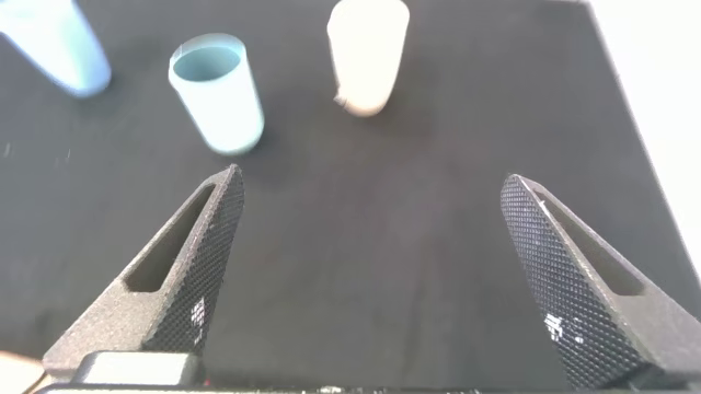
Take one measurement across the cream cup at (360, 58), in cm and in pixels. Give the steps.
True size ≈ 7.4 cm
Edge pixels: (332, 58), (401, 58)
Size in pixels = 401 − 332 = 69 px
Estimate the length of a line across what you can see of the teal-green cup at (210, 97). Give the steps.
True size ≈ 6.9 cm
Edge pixels: (185, 105), (254, 85)
Size in pixels = √((254 − 185)² + (105 − 85)²) = 72 px
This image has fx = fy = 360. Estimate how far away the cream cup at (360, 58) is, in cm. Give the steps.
Distance = focal length × true size / size in pixels = 360 × 7.4 / 69 = 38.6 cm
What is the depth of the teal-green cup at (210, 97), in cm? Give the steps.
Distance = focal length × true size / size in pixels = 360 × 6.9 / 72 = 34.5 cm
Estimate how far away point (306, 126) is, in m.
0.426
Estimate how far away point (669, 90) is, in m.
0.433
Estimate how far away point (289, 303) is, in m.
0.315
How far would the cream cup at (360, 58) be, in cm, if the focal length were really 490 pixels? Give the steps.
Distance = focal length × true size / size in pixels = 490 × 7.4 / 69 = 52.6 cm
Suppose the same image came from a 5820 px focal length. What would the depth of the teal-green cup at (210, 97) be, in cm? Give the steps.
Distance = focal length × true size / size in pixels = 5820 × 6.9 / 72 = 557.8 cm
